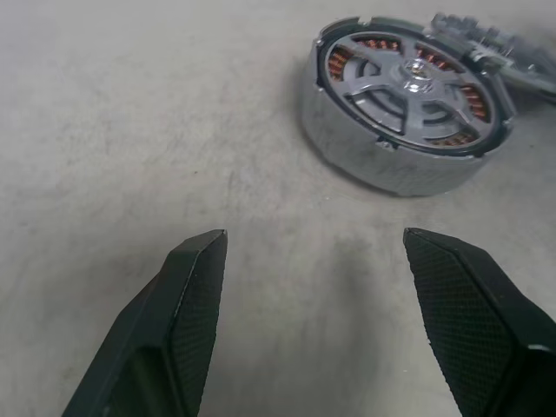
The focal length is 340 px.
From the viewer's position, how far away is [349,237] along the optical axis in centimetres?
11.3

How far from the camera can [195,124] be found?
0.432ft

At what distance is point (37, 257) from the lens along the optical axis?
0.095m

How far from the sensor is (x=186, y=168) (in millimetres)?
120

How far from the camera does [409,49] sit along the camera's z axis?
144 mm

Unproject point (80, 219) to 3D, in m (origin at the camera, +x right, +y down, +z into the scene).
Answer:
(-0.061, 0.003, 0.104)

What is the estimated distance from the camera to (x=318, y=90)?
4.64 inches

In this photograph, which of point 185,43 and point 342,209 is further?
point 185,43

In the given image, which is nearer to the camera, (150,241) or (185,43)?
(150,241)

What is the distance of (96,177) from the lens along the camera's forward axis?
0.113 m

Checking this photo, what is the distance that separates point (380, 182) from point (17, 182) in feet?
0.395

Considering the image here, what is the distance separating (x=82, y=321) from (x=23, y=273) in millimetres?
23

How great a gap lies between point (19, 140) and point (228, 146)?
0.233ft

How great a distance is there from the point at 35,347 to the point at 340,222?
0.092 meters

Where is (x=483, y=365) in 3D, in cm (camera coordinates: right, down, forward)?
(3.8, 2.9, 6.2)

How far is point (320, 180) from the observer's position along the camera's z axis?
0.125 meters

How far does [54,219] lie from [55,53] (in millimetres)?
82

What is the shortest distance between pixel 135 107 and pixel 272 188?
6.3 centimetres

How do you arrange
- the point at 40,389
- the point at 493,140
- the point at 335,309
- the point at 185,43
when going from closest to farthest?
1. the point at 40,389
2. the point at 335,309
3. the point at 493,140
4. the point at 185,43

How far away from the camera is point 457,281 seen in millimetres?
71

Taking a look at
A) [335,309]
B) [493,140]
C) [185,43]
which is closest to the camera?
[335,309]

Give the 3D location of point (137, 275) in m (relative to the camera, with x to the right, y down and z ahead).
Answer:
(-0.039, 0.019, 0.096)

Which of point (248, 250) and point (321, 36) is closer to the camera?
point (248, 250)
